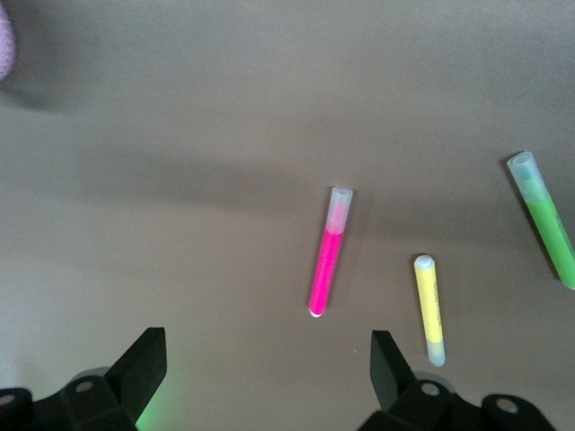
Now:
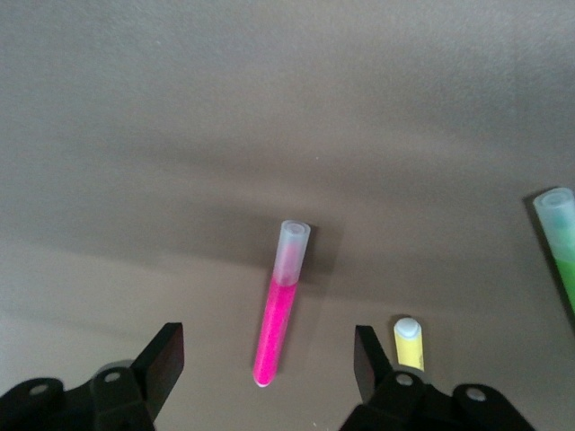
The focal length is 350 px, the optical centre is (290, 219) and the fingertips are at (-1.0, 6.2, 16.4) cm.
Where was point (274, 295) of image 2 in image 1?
[327, 242]
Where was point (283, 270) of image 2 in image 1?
[334, 223]
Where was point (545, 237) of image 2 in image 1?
[517, 186]
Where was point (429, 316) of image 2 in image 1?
[439, 252]
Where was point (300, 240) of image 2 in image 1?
[346, 199]
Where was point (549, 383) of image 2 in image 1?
[531, 302]
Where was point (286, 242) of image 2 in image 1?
[335, 202]
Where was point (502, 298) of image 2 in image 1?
[491, 235]
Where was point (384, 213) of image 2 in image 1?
[404, 174]
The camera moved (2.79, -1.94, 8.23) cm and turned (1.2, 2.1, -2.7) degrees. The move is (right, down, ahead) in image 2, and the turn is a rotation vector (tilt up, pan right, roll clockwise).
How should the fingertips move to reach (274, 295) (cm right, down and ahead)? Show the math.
Match in image 1: (327, 242)
Lens distortion: small
With the camera's turn undone = (327, 242) rotated by (-1.2, -2.1, 2.7) degrees = (313, 251)
Shift in y = 251 - 295 = -44 px
Pixels from centre = 251 - 219 = 32 px
Depth = (focal length * move down - pixels from centre * move ahead) / shift = (350 * (-1.94) - 32 * 8.23) / (-44) = (-679 - 263.36) / (-44) = -942.36 / (-44) = 21.4 cm
Right of the camera = (x - centre x) * depth / focal length = (274 - 290) * 21.4 / 350 = -1.0 cm
Down from the camera = (y - centre y) * depth / focal length = (295 - 219) * 21.4 / 350 = 4.6 cm
Offset = (right, down, depth) - fingertips = (-1.0, 4.6, 21.4) - (-1.0, 6.2, 16.4) = (0.0, -1.6, 5.0) cm
Between the fingers? no
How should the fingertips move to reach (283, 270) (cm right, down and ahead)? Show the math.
Match in image 1: (334, 223)
Lens distortion: small
With the camera's turn undone = (334, 223) rotated by (-1.2, -2.1, 2.7) degrees = (321, 232)
Shift in x = 321 - 283 = 38 px
Pixels from centre = 321 - 290 = 31 px
Depth = (focal length * move right - pixels from centre * move ahead) / shift = (350 * 2.79 - 31 * 8.23) / 38 = (976.5 - 255.13) / 38 = 721.37 / 38 = 19.0 cm
Right of the camera = (x - centre x) * depth / focal length = (283 - 290) * 19.0 / 350 = -0.4 cm
Down from the camera = (y - centre y) * depth / focal length = (270 - 219) * 19.0 / 350 = 2.8 cm
Offset = (right, down, depth) - fingertips = (-0.4, 2.8, 19.0) - (-1.0, 6.2, 16.4) = (0.6, -3.4, 2.6) cm
Between the fingers? no
